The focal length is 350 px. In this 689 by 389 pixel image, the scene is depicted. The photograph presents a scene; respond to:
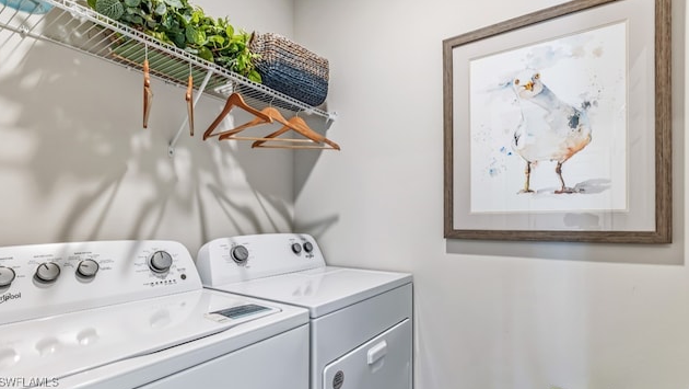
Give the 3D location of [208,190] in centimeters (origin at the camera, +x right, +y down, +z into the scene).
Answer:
(-57, -2, 145)

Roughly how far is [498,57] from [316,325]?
112cm

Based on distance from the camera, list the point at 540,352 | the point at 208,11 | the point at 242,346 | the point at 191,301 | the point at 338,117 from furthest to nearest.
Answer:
the point at 338,117, the point at 208,11, the point at 540,352, the point at 191,301, the point at 242,346

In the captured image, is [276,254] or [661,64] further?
[276,254]

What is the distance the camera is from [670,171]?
3.25 feet

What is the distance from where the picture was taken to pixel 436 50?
4.62 ft

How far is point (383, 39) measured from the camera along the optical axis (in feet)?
5.10

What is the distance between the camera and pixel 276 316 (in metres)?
0.84

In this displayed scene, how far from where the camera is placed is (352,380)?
105 cm

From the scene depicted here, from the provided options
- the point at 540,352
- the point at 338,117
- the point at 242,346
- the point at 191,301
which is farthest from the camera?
the point at 338,117

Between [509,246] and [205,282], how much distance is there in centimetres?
109

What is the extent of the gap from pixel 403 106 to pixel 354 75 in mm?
313

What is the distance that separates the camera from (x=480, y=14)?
132 centimetres

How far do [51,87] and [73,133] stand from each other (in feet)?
0.45

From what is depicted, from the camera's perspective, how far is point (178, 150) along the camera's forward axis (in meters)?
1.34

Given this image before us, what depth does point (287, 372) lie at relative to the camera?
32.5 inches

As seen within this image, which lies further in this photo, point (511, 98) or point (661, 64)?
point (511, 98)

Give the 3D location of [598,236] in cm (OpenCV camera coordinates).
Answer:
(79, 13, 108)

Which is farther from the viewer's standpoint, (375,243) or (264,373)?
(375,243)

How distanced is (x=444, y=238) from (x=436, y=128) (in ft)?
1.44

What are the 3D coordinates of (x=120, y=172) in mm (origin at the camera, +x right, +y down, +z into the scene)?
(-757, -74, 1172)

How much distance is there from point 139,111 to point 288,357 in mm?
985

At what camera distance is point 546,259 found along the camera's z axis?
1.17 meters
